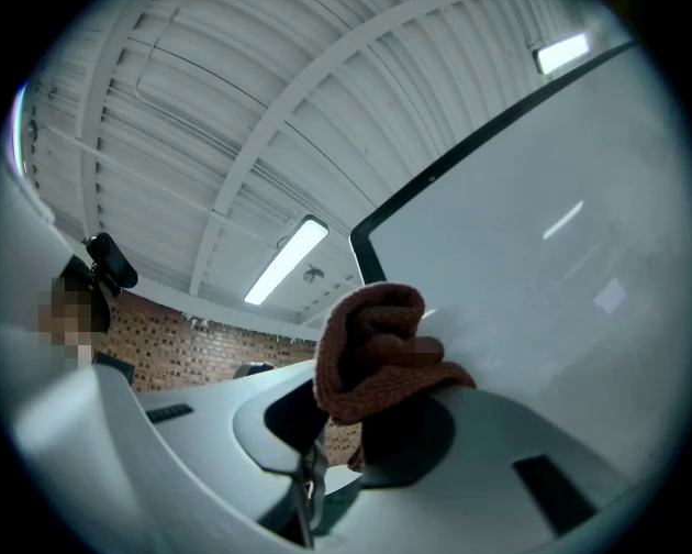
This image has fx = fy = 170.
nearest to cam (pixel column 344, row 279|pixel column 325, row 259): pixel column 325, row 259
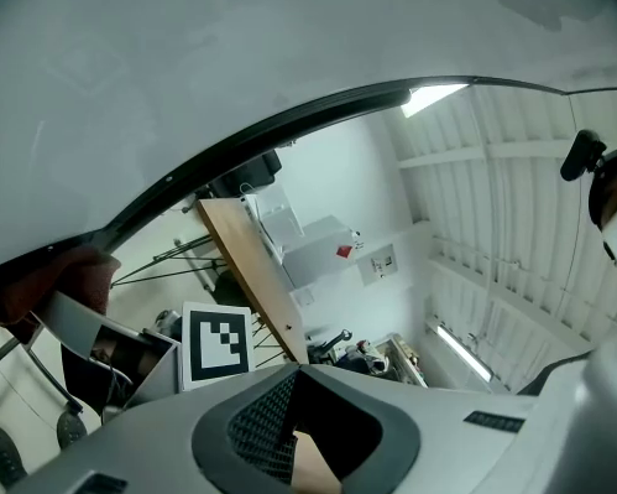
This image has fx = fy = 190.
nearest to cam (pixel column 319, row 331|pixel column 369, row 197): pixel column 369, row 197
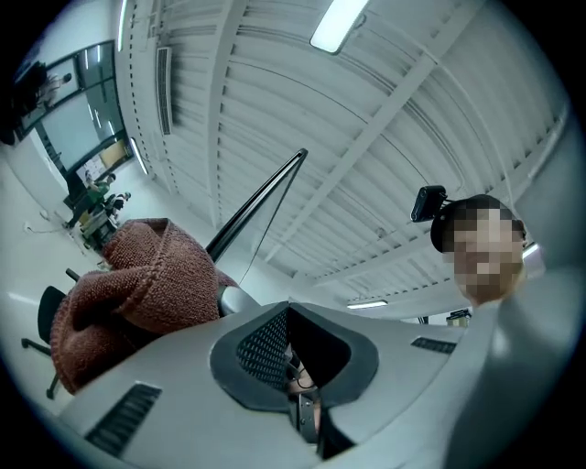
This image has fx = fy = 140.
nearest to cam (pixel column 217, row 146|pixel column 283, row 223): pixel column 217, row 146
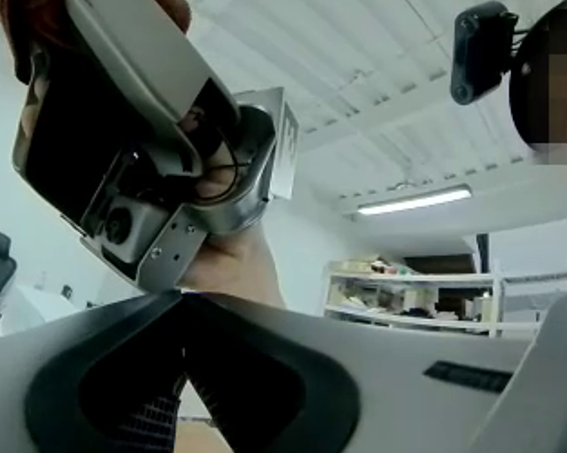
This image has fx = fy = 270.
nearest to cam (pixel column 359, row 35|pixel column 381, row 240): pixel column 359, row 35
